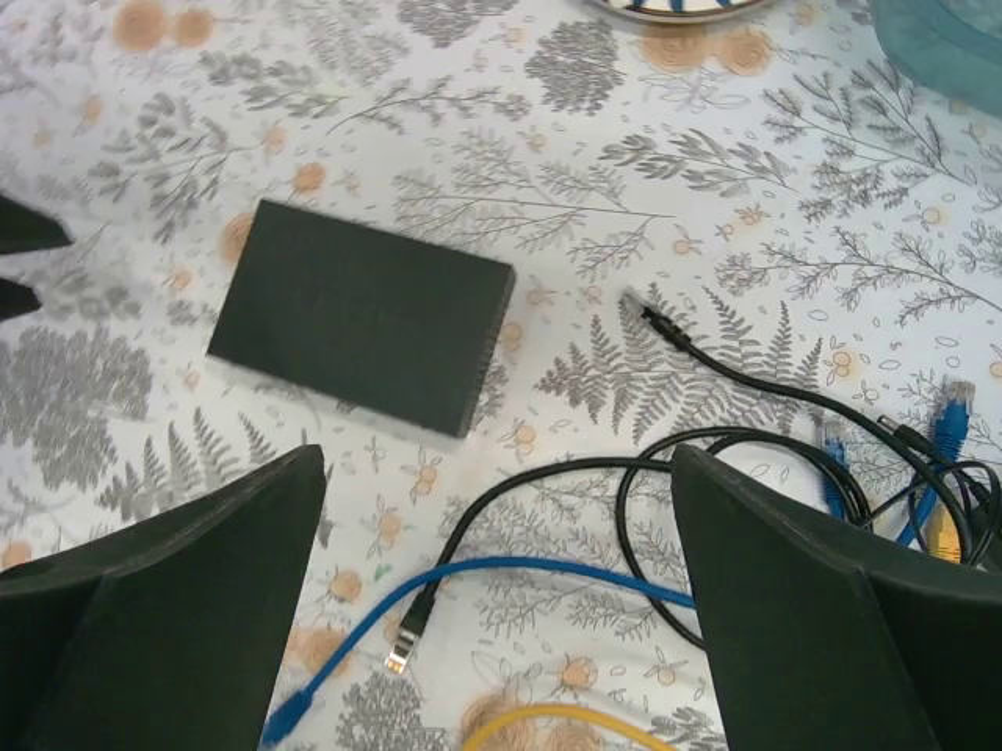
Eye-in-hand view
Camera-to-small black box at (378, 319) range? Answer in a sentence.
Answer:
The small black box at (378, 319) is at a depth of 343 millimeters.
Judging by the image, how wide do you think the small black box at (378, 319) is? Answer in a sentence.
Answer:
Edge to edge, the small black box at (378, 319) spans 96 millimeters.
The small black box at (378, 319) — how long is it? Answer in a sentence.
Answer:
The actual length of the small black box at (378, 319) is close to 158 millimeters.
